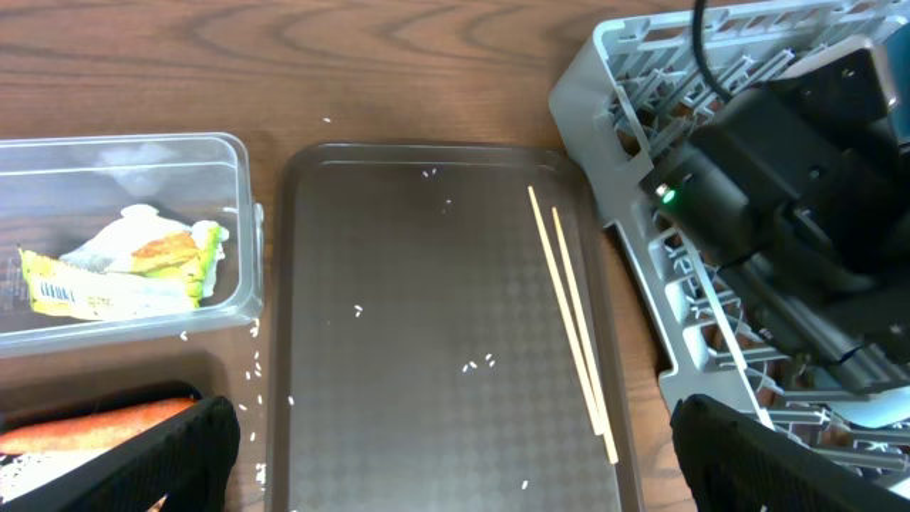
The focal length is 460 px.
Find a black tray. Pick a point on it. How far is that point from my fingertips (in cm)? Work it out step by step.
Where the fingertips would meet: pixel (453, 419), depth ≈ 9.5 cm
Black tray: pixel (413, 431), depth ≈ 38.0 cm
Forward = object depth − fingertip depth = 38.0 − 9.5 = 28.5 cm
Right of the fingertips ≈ -3.6 cm
Down from the fingertips ≈ 11.1 cm
Distance = √(forward² + right² + down²) = √(28.5² + (-3.6)² + 11.1²) = 30.8 cm
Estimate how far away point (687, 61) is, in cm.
51.9
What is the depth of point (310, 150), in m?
0.43
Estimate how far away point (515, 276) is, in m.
0.44
